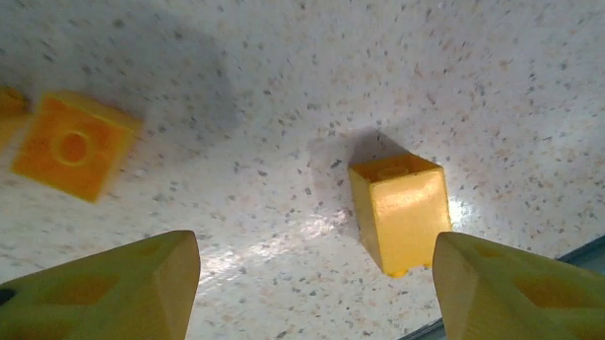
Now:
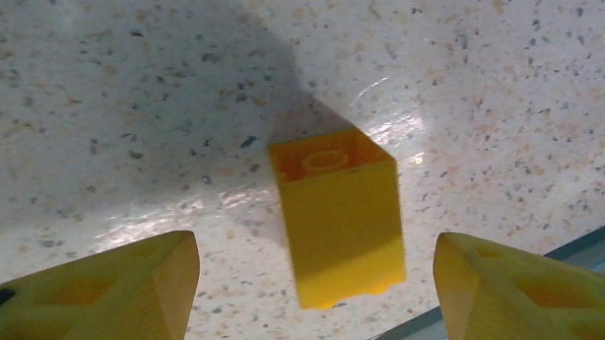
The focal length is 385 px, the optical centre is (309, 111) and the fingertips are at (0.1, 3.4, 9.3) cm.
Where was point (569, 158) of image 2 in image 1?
[571, 174]
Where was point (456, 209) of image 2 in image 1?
[487, 215]
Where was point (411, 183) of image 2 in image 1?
[452, 194]
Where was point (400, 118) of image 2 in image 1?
[440, 146]
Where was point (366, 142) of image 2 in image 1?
[418, 160]
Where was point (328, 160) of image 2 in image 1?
[394, 171]
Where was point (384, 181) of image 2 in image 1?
[436, 182]
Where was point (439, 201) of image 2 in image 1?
[474, 208]
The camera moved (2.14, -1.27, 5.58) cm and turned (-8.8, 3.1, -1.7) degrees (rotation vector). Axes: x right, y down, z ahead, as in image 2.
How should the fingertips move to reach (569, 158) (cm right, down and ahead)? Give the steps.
Same point in image 1: (571, 174)
Lens distortion: small
Corrected for the turn = (571, 174) rotated by (8.8, -3.1, 1.7) degrees = (537, 120)
Parallax in y = 120 - 158 = -38 px
Pixels from centre = 120 - 111 = 9 px
Depth = (focal length · move down - pixels from centre · move ahead) / parallax = (385 · (-1.27) - 9 · 5.58) / (-38) = (-488.95 - 50.22) / (-38) = -539.17 / (-38) = 14.2 cm
Right of the camera = (x - centre x) · depth / focal length = (569 - 309) · 14.2 / 385 = 9.6 cm
Down from the camera = (y - centre y) · depth / focal length = (158 - 111) · 14.2 / 385 = 1.7 cm
Offset = (right, down, depth) - fingertips = (9.6, 1.7, 14.2) - (0.1, 3.4, 9.3) = (9.5, -1.7, 4.9) cm
Between the fingers? no
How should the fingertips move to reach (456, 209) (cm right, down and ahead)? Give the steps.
Same point in image 1: (487, 215)
Lens distortion: small
Corrected for the turn = (487, 215) rotated by (8.8, -3.1, 1.7) degrees = (455, 157)
Parallax in y = 157 - 209 = -52 px
Pixels from centre = 157 - 111 = 46 px
Depth = (focal length · move down - pixels from centre · move ahead) / parallax = (385 · (-1.27) - 46 · 5.58) / (-52) = (-488.95 - 256.68) / (-52) = -745.63 / (-52) = 14.3 cm
Right of the camera = (x - centre x) · depth / focal length = (456 - 309) · 14.3 / 385 = 5.5 cm
Down from the camera = (y - centre y) · depth / focal length = (209 - 111) · 14.3 / 385 = 3.6 cm
Offset = (right, down, depth) - fingertips = (5.5, 3.6, 14.3) - (0.1, 3.4, 9.3) = (5.4, 0.2, 5.0) cm
Between the fingers? no
